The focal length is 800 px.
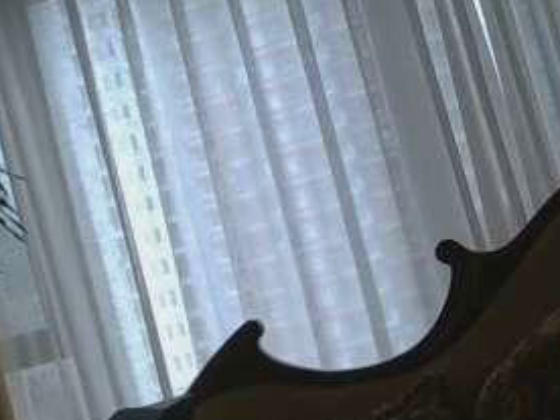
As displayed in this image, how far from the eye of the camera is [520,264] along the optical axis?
1.901m

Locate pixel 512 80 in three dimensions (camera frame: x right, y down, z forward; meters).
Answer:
(0.744, -0.416, 2.497)

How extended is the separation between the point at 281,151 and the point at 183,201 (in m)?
0.382

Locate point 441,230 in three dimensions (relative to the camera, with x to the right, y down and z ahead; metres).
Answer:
(0.524, 0.065, 2.538)

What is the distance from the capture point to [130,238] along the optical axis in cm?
279.6

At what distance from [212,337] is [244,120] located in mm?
745

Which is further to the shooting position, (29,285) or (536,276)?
(29,285)

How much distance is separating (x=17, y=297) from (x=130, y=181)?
60.4 cm

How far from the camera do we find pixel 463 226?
2519 millimetres

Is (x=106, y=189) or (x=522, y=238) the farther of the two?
(x=106, y=189)

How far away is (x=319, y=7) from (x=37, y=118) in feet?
3.548

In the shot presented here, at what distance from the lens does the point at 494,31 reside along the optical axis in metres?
2.519

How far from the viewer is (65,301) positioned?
112.98 inches

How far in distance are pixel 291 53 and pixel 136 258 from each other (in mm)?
878

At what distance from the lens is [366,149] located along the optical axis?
260.2 centimetres

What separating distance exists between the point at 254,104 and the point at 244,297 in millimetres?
650

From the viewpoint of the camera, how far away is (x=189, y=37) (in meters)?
2.760

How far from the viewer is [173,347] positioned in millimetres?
2757

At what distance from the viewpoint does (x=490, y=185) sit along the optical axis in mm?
2505

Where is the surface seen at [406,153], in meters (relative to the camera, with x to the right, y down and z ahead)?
(0.416, -0.185, 2.570)
